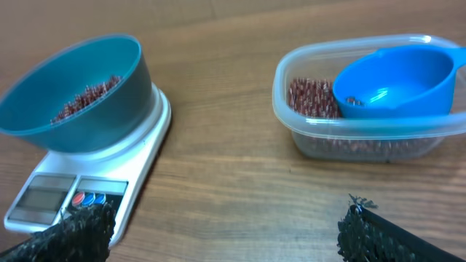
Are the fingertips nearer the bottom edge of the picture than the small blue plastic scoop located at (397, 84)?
Yes.
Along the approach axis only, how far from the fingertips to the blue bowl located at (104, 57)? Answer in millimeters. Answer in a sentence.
The blue bowl located at (104, 57) lies ahead of the gripper tips, along the gripper axis, by 267 millimeters.
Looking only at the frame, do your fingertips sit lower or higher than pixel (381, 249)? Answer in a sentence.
In the frame, the fingertips appear higher than pixel (381, 249).
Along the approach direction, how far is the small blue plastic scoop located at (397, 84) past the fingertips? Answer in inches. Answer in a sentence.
The forward distance from the fingertips along the tool axis to the small blue plastic scoop located at (397, 84) is 6.2 inches.
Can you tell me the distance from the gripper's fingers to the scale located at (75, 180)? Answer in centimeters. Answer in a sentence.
The distance separating the scale located at (75, 180) from the fingertips is 25.0 centimeters.
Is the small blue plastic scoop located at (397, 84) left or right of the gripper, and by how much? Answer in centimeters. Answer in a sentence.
The lateral shift required before the jaws line up with the small blue plastic scoop located at (397, 84) is 16.2 centimeters to the right.
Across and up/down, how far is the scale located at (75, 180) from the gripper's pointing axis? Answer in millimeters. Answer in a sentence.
The sideways and vertical offset from the gripper's axis to the scale located at (75, 180) is 179 millimeters to the left and 93 millimeters down.
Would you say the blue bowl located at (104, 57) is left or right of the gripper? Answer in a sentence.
Horizontally, the blue bowl located at (104, 57) is offset from the gripper to the left.
